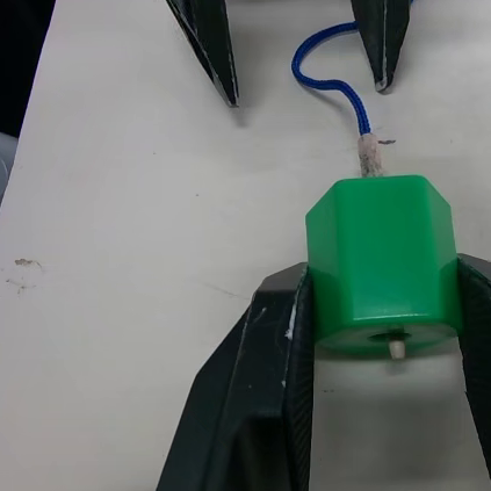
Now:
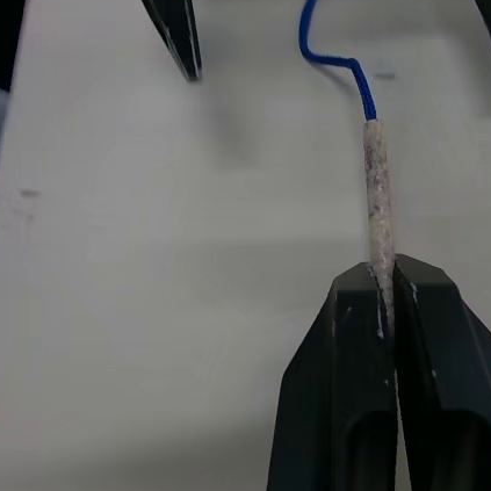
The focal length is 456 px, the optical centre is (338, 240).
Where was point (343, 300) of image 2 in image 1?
on the gripper
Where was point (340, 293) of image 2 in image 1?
on the gripper
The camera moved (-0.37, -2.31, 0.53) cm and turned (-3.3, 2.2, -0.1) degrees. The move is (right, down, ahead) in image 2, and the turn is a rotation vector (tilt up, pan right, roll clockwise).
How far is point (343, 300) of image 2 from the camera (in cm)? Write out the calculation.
Same point in image 1: it moves with the camera, so can't triangulate
Depth: about 7.2 cm
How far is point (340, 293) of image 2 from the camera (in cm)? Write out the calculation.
Same point in image 1: it moves with the camera, so can't triangulate
Depth: about 7.4 cm
